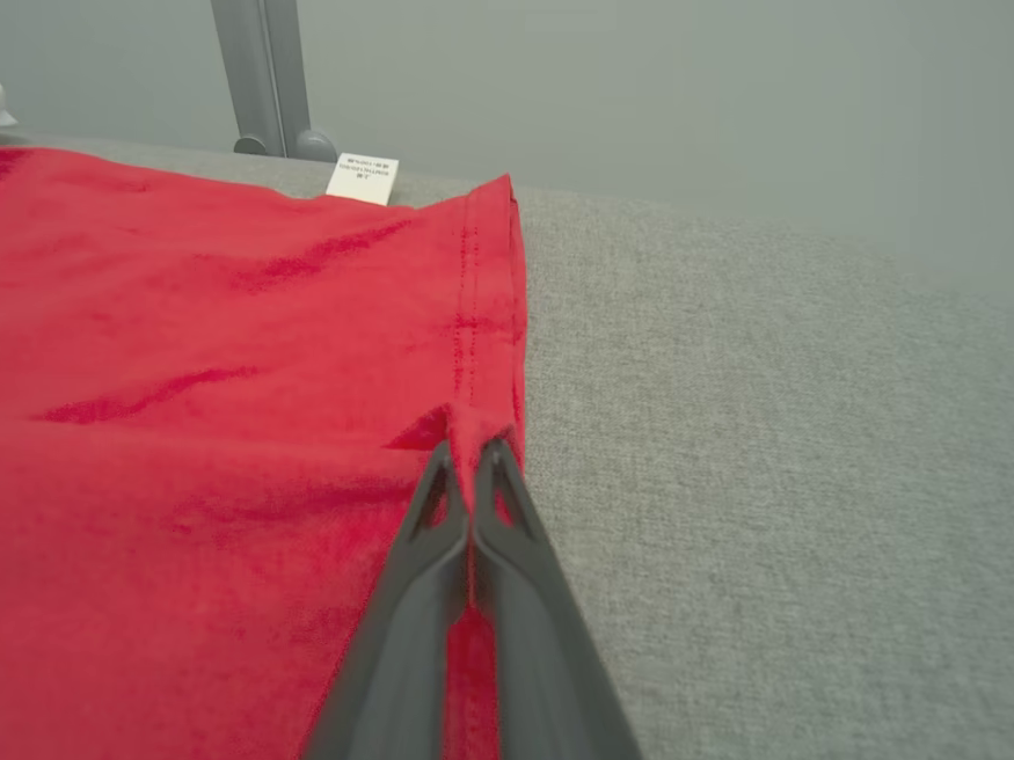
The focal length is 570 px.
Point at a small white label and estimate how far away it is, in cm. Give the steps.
Pixel: (360, 176)
Edges: (333, 172), (393, 183)
Size in pixels = sqrt((393 - 333)**2 + (183 - 172)**2) = 61 px
True size ~ 2.7 cm
Depth = focal length * true size / size in pixels = 570 * 2.7 / 61 = 25.2 cm
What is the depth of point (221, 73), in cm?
51.4
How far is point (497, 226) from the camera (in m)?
0.212
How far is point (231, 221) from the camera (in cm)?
20.6
